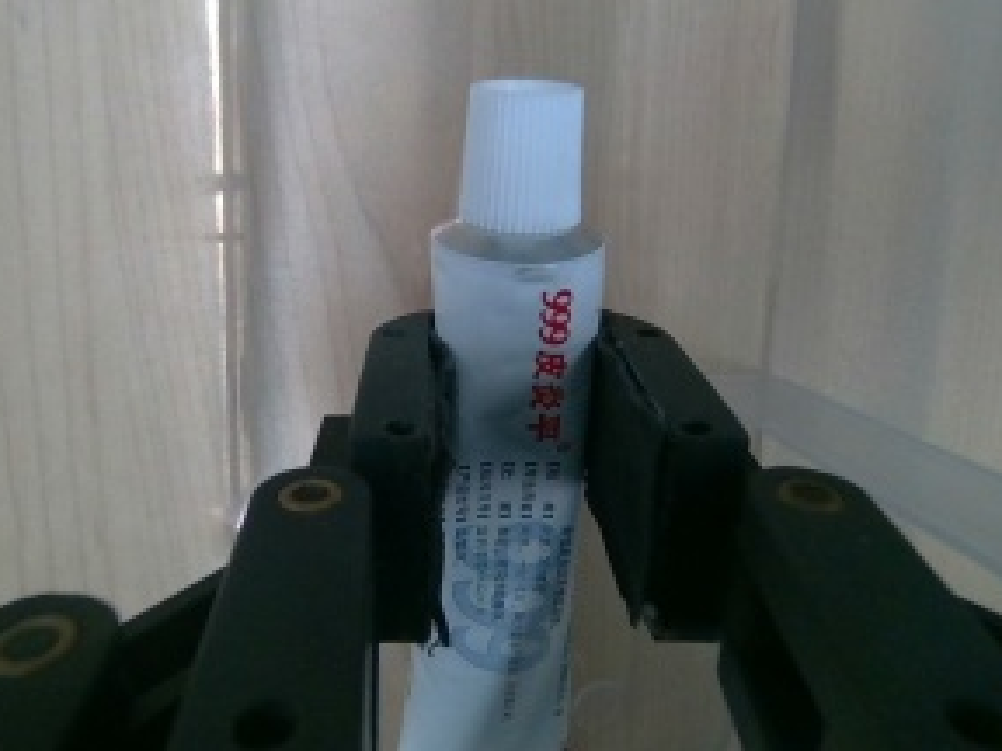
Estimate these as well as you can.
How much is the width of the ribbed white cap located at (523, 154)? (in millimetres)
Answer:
14 millimeters
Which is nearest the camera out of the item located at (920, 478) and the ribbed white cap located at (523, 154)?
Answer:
The ribbed white cap
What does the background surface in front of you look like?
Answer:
Light, pale wood grain
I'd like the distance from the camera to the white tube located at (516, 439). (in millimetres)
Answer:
93 millimeters
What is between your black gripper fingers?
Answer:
A white tube with red lettering
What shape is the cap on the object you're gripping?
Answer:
It is a slightly tapered cylinder with vertical ridges.
